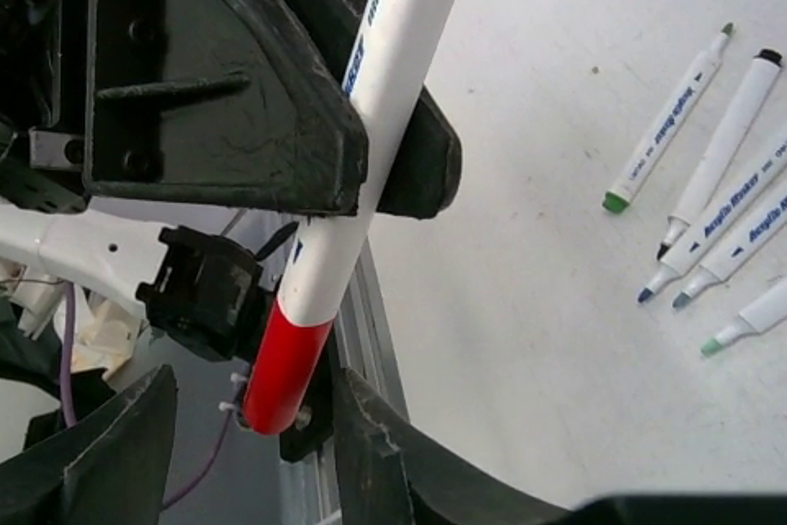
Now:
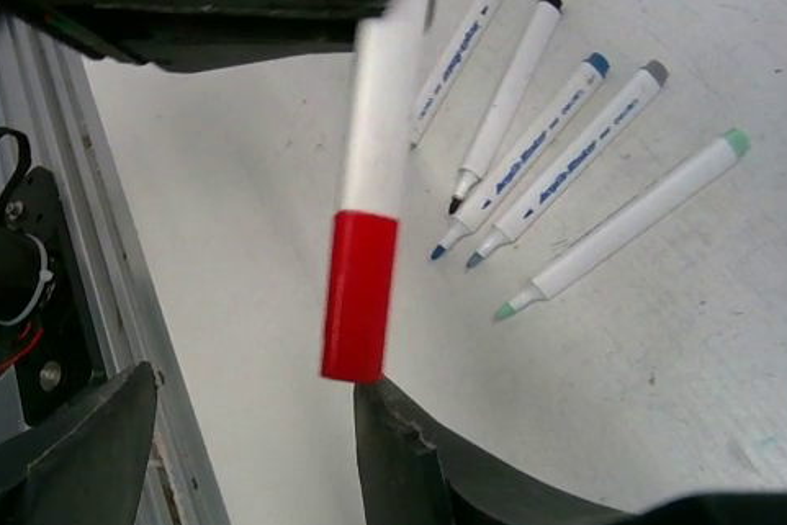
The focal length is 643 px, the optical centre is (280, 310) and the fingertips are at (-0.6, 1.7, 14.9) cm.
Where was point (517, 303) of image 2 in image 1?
[724, 337]
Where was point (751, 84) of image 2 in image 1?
out of view
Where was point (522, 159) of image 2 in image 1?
[732, 202]
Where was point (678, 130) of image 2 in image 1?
out of view
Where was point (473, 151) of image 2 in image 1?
[681, 200]
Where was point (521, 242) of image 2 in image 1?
[732, 281]
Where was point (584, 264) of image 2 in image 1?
out of view
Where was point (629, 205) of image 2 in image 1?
out of view
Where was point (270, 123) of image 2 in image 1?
[500, 200]
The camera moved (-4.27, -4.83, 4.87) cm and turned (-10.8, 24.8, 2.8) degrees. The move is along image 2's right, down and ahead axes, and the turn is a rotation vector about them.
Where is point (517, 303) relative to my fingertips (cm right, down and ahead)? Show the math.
Match in image 1: (724, 337)
Lens distortion: small
Without the rotation = (724, 337) rotated by (10.8, -24.8, -2.8) degrees = (392, 207)
Parallax in x = 392 - 517 = -125 px
Pixels from centre = 392 - 280 = 112 px
Depth = (focal length · move right - pixels from centre · move ahead) / parallax = (643 · (-4.27) - 112 · 4.87) / (-125) = (-2745.61 - 545.44) / (-125) = -3291.05 / (-125) = 26.3 cm
Right of the camera = (x - centre x) · depth / focal length = (517 - 280) · 26.3 / 643 = 9.7 cm
Down from the camera = (y - centre y) · depth / focal length = (303 - 310) · 26.3 / 643 = -0.3 cm
Offset = (right, down, depth) - fingertips = (9.7, -0.3, 26.3) - (-0.6, 1.7, 14.9) = (10.3, -2.0, 11.4) cm
Between the fingers? no
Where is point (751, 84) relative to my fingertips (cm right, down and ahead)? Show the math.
Match in image 1: out of view, so can't triangulate
Estimated depth ≈ 24.8 cm
Right of the camera ≈ 18.5 cm
Down from the camera ≈ -8.9 cm
Offset = (right, down, depth) - fingertips = (18.5, -8.9, 24.8) - (-0.6, 1.7, 14.9) = (19.1, -10.6, 9.9) cm
Between the fingers? no
